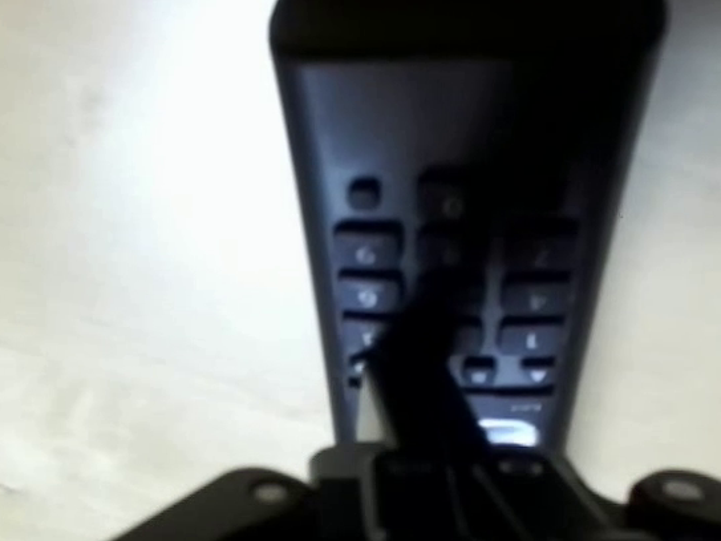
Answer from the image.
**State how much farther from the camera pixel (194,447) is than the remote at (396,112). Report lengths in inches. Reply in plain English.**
About 4.2 inches.

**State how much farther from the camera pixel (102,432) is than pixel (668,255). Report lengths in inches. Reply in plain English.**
About 2.4 inches.

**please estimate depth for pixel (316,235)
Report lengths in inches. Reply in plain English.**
Somewhere near 6.1 inches.

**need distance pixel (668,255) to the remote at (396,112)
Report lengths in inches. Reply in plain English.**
Looks like 2.8 inches.

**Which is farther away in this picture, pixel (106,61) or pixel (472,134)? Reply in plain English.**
Pixel (106,61), it's more distant.

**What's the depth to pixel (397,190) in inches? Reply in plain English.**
It's roughly 5.7 inches from the lens.

